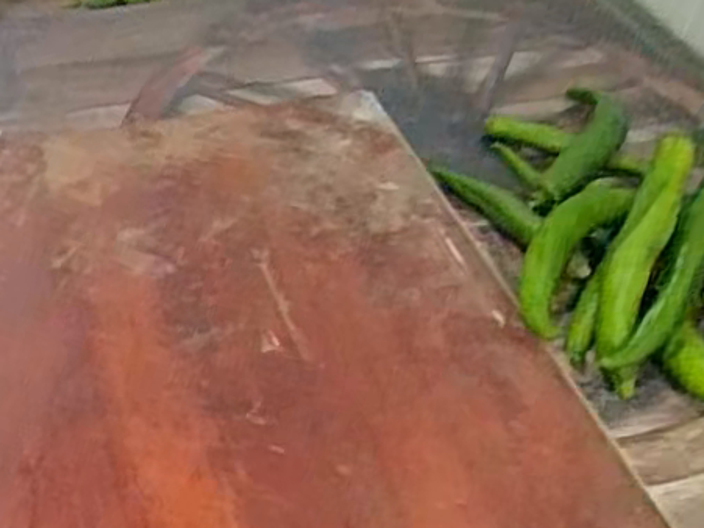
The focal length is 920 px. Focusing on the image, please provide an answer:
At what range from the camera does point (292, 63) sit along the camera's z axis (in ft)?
2.44

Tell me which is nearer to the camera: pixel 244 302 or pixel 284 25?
pixel 244 302

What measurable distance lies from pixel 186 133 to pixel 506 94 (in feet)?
0.90

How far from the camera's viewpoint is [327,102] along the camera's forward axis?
689 mm

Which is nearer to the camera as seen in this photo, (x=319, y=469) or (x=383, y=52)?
(x=319, y=469)

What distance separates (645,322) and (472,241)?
0.392ft

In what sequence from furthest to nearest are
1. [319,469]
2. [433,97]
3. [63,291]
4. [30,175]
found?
[433,97] → [30,175] → [63,291] → [319,469]

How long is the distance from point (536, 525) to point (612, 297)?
148 mm

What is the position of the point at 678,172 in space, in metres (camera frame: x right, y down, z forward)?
(0.188, -0.052, 0.574)

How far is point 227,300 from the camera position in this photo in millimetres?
521

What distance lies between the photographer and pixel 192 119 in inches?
25.87

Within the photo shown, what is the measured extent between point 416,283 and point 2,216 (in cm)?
25.6

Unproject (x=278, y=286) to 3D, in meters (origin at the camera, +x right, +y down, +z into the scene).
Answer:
(-0.043, 0.013, 0.537)

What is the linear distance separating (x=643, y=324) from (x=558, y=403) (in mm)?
66

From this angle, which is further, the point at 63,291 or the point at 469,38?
the point at 469,38

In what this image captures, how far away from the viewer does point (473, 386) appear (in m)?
0.50

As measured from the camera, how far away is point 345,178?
0.62 metres

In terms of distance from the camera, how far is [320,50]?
770mm

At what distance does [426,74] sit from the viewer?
2.521ft

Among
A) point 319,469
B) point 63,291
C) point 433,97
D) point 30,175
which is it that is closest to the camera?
point 319,469

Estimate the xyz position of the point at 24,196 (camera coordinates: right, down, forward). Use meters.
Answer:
(-0.207, -0.044, 0.563)

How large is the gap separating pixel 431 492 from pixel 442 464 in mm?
19

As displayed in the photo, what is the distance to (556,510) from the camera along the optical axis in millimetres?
455
